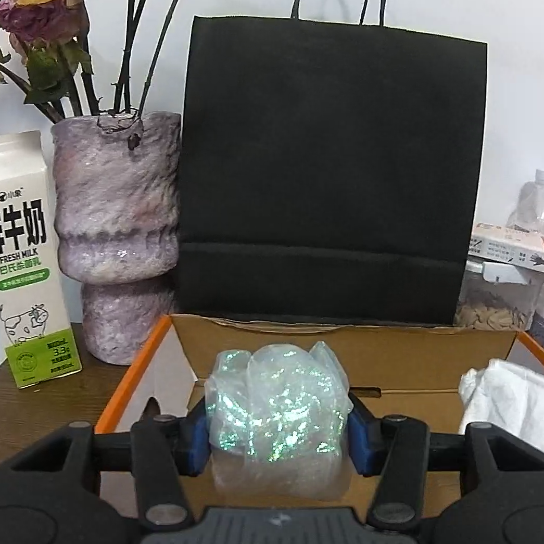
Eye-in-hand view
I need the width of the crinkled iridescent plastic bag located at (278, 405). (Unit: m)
Roughly 0.04 m.

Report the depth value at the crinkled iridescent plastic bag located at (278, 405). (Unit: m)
Roughly 0.12 m.

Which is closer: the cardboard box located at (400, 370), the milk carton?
The milk carton.

